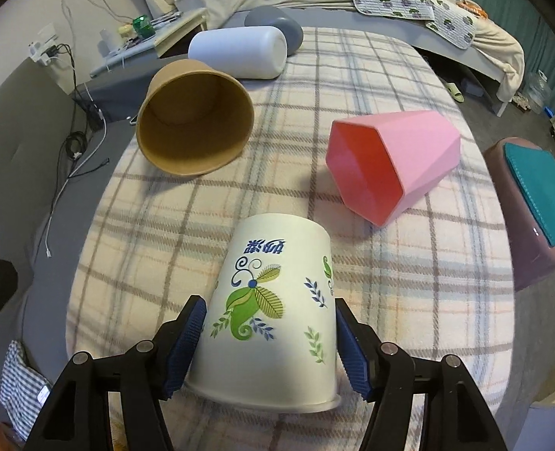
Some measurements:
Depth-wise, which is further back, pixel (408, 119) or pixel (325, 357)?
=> Pixel (408, 119)
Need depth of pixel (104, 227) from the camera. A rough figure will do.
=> 18 centimeters
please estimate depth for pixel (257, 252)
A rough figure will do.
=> 9 centimeters
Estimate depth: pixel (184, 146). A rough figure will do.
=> 20 centimeters
